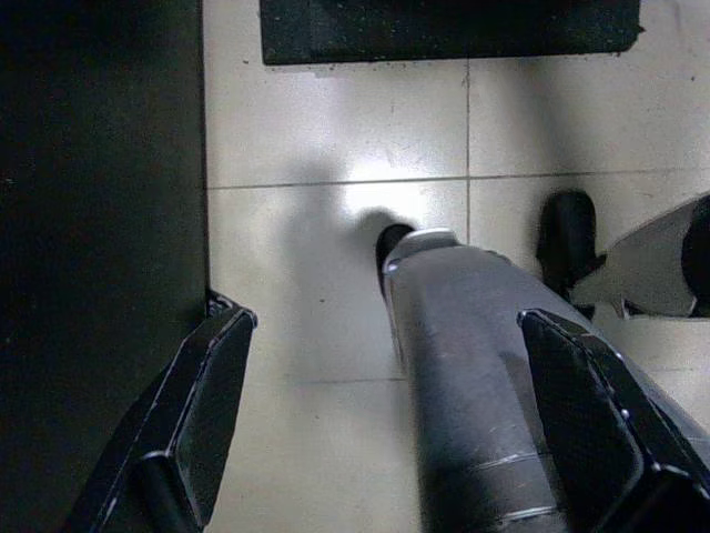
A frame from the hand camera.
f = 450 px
1. what is distance of the point at column 367, row 170 to the camera
[A] 0.899 meters
[B] 0.592 meters
[B]
2. Camera-to-point at column 185, row 96 range?
[A] 0.336 meters
[B] 0.532 meters
[C] 0.842 meters
[B]
3. In terms of distance from the camera, by what margin does the point at column 509, row 513 exceed the point at column 93, row 493?
[A] 0.033 meters
[B] 0.097 meters
[C] 0.056 meters
[A]
4. How far is the point at column 653, row 249 located from the point at column 214, row 380?
[A] 0.172 meters
[B] 0.258 meters
[C] 0.388 meters
[D] 0.582 meters
[C]
